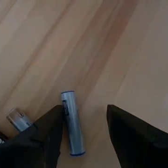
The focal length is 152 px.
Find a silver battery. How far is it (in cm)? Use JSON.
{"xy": [73, 122], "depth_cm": 10.1}
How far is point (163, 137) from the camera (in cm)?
6.2
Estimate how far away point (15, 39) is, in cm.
11.1
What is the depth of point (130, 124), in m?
0.07
